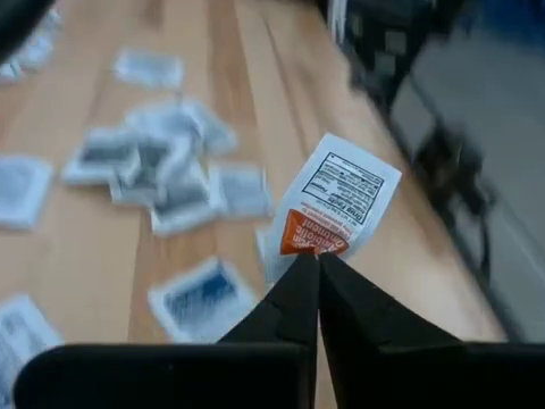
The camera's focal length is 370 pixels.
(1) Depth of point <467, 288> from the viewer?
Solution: That's 25.8 cm.
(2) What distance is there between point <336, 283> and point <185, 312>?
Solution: approx 12.9 cm
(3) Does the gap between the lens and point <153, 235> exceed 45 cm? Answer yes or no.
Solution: No
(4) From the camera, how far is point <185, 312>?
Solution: The depth is 19.1 cm.
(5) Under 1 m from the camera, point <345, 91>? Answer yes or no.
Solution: Yes
